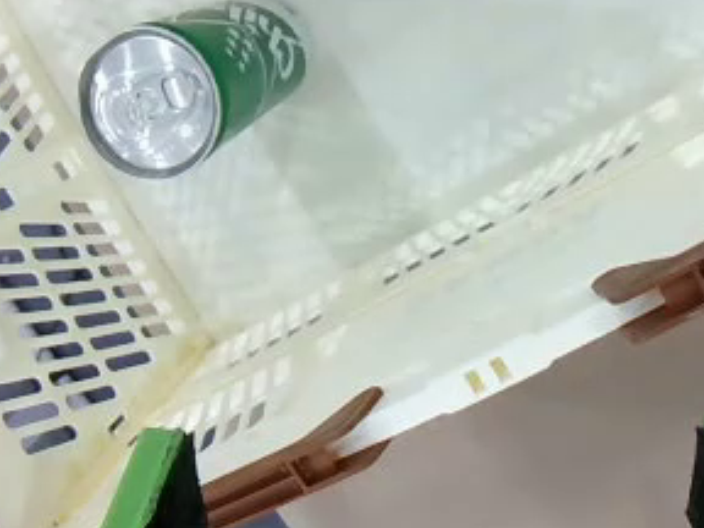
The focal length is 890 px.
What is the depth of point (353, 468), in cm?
22.9
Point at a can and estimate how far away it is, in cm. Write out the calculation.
Position in the image: (169, 89)
Endpoints: (163, 20), (224, 142)
Span in the image = √((224 - 163)² + (142 - 20)²) = 136 px
Real span ≈ 4.4 cm
Depth = focal length × real span / span in the image = 890 × 4.4 / 136 = 28.8 cm
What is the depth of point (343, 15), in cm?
39.6
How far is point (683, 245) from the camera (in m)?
0.21
